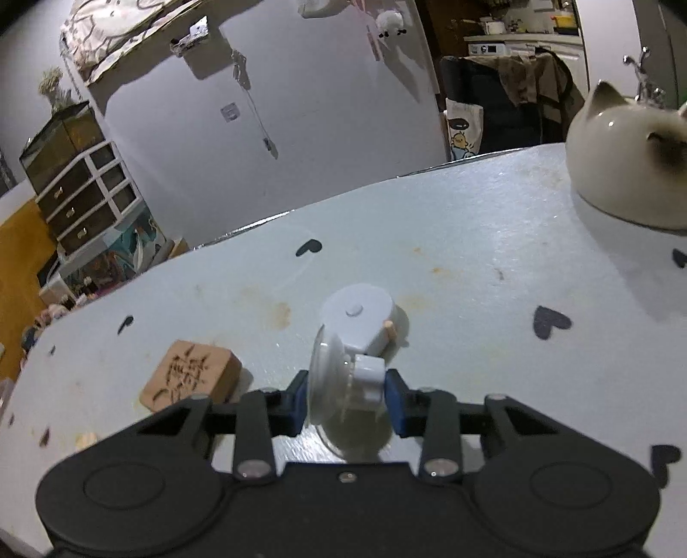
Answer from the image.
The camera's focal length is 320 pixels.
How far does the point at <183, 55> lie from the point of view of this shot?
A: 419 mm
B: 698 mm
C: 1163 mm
B
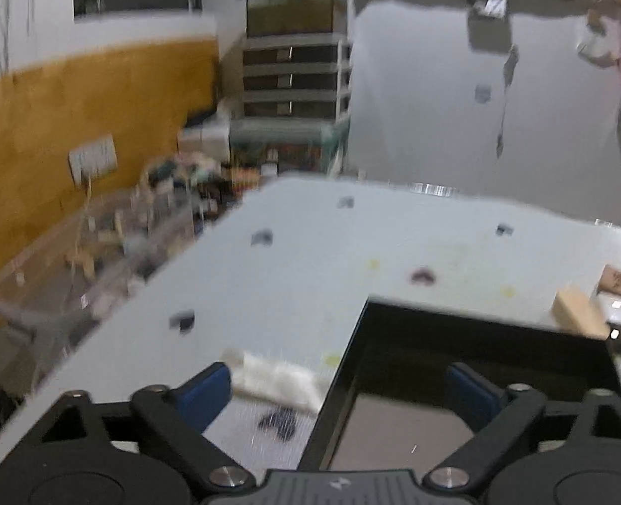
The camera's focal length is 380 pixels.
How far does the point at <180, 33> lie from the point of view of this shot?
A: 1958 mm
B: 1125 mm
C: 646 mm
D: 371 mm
B
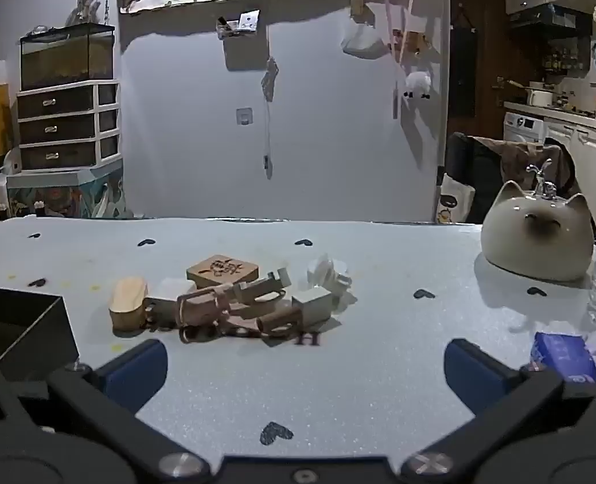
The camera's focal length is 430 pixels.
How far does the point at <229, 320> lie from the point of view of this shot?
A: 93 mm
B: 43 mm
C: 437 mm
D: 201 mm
C
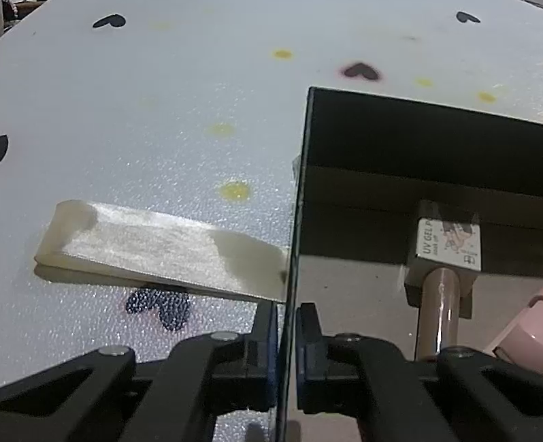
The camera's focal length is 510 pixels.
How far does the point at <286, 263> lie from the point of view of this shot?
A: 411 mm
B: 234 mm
B
